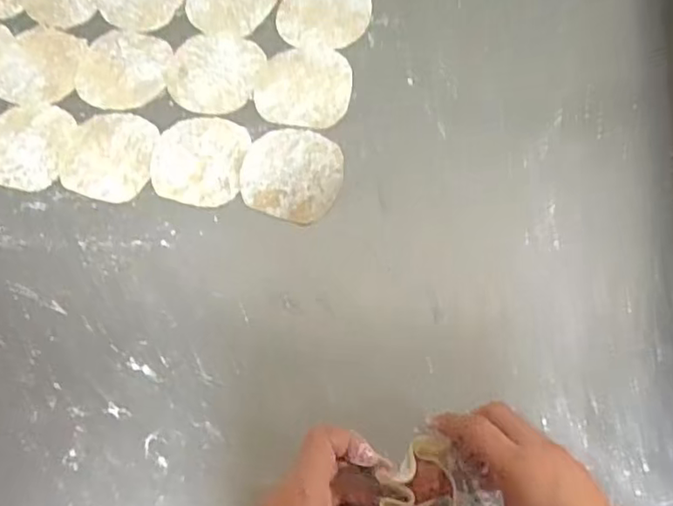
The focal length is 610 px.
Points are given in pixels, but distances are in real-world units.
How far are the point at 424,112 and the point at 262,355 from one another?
9.22 inches

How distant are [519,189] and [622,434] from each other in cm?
18.8

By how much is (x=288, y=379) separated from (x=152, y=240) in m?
0.15

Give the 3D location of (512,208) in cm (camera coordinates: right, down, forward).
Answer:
(13.4, -3.4, 46.5)

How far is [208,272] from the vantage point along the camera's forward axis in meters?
0.46

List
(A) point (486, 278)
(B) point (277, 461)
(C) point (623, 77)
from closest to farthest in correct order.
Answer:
(B) point (277, 461) < (A) point (486, 278) < (C) point (623, 77)

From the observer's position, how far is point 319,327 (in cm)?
43.5

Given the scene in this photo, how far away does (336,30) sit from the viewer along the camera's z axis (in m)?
0.53

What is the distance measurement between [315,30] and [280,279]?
0.23 m

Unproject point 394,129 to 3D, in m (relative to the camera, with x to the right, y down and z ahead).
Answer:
(0.047, -0.100, 0.495)

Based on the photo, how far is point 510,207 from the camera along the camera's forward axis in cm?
46.6

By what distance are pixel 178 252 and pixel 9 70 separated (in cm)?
23.7

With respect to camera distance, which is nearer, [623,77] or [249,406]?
[249,406]

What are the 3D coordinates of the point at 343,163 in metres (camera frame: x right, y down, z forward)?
(0.006, -0.071, 0.485)

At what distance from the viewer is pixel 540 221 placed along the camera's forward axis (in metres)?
0.46

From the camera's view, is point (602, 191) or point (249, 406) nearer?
point (249, 406)

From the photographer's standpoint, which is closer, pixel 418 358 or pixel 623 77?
pixel 418 358

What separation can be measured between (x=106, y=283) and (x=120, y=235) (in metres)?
0.04

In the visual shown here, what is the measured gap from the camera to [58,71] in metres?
0.53

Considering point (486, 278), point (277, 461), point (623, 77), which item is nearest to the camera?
point (277, 461)

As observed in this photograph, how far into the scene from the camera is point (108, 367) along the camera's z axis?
43.6cm

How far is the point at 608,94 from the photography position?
494mm

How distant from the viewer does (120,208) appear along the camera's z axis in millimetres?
482
